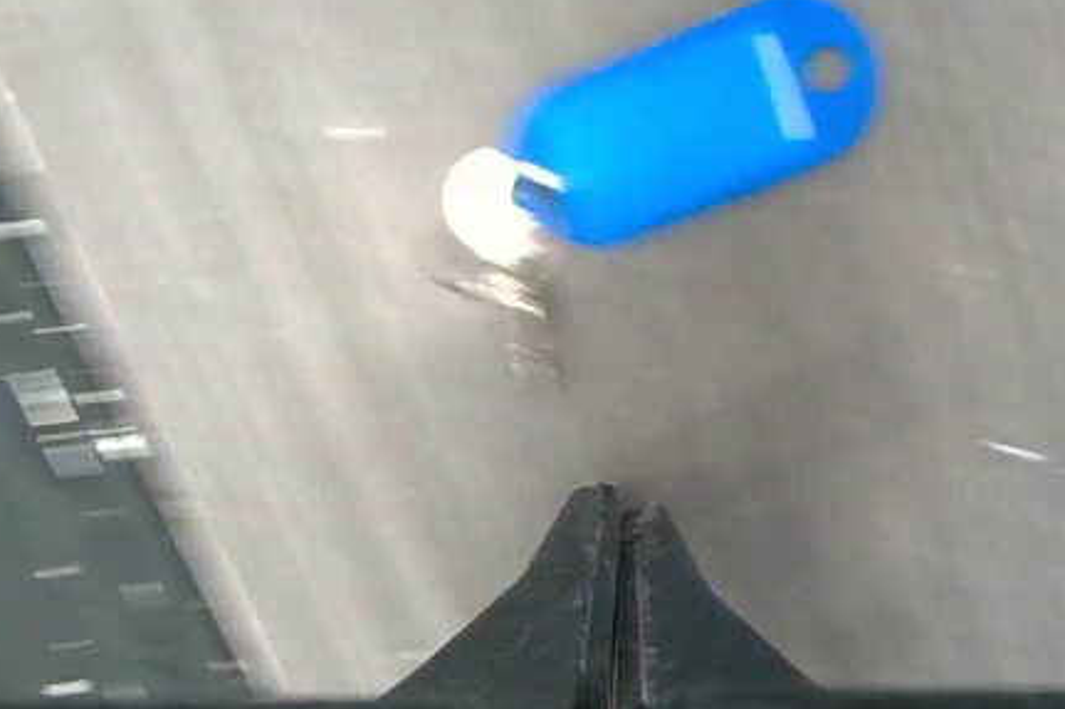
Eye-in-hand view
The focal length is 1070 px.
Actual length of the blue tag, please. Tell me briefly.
Around 4.9 centimeters, longest side.
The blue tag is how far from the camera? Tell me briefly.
13.4 centimeters or so.
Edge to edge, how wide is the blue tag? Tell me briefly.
Around 2.1 centimeters across.
